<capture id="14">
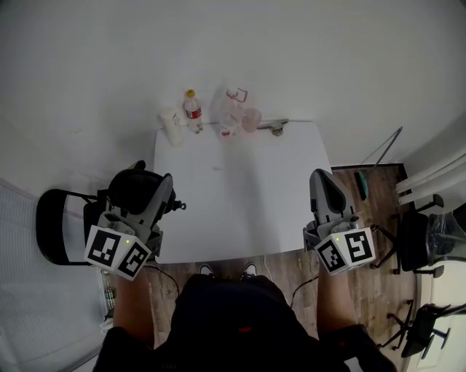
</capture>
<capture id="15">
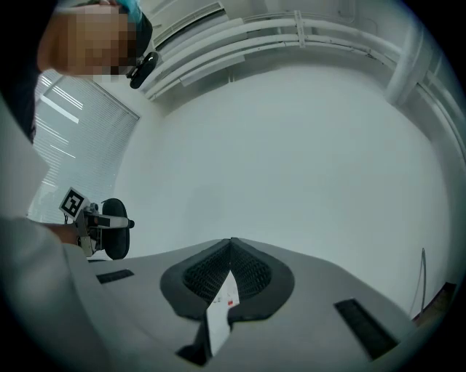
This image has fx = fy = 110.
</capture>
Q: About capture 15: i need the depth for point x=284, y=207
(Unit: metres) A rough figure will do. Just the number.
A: 0.48
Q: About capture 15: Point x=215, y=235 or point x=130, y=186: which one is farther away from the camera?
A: point x=130, y=186
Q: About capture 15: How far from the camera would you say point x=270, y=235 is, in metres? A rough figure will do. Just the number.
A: 0.47
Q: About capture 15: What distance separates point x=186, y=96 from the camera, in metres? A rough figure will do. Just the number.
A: 1.33
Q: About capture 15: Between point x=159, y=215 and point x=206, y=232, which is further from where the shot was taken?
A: point x=159, y=215
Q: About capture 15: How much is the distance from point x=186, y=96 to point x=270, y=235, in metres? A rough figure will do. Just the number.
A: 1.98
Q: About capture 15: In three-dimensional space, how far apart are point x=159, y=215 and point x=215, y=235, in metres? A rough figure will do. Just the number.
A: 0.51
